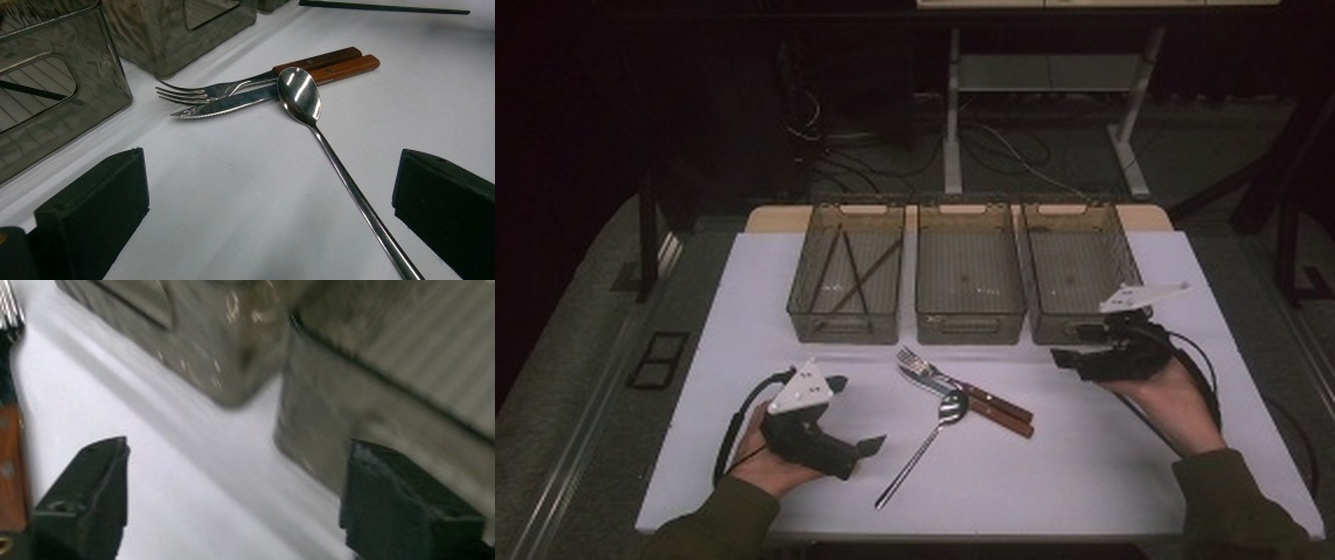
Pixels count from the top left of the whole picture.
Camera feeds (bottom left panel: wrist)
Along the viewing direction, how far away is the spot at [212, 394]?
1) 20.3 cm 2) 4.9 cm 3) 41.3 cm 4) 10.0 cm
1)
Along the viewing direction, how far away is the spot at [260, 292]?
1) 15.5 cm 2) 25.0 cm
1)
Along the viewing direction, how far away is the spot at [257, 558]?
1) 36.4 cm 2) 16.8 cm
2)
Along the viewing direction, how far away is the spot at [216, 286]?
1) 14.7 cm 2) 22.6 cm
1)
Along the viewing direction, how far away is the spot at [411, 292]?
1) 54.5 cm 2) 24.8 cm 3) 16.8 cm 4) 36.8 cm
2)
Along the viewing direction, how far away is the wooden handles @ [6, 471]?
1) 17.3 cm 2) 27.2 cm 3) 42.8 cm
1)
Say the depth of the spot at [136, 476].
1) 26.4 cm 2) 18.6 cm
2)
